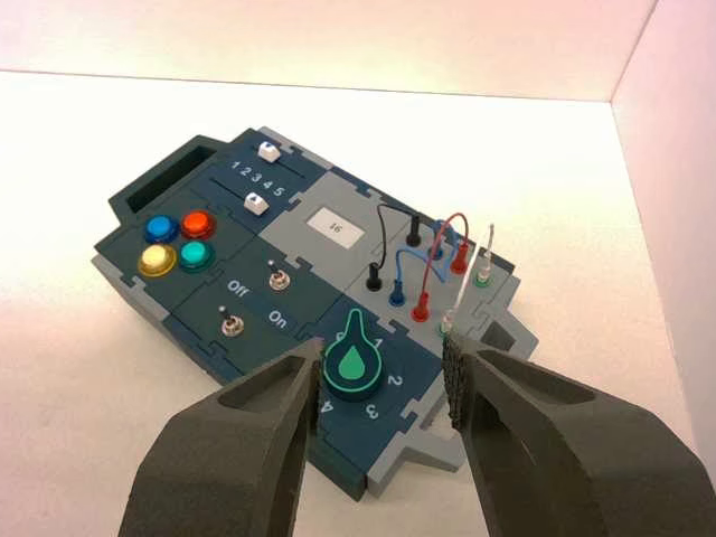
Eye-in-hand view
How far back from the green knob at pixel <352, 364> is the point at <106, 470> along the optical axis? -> 53 mm
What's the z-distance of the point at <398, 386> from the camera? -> 349 mm
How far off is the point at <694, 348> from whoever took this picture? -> 428 mm
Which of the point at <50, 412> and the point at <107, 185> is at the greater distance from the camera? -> the point at <107, 185>
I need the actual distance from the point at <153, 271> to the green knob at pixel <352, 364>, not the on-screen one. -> 191 mm
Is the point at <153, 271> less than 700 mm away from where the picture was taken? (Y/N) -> Y
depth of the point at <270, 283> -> 398 mm
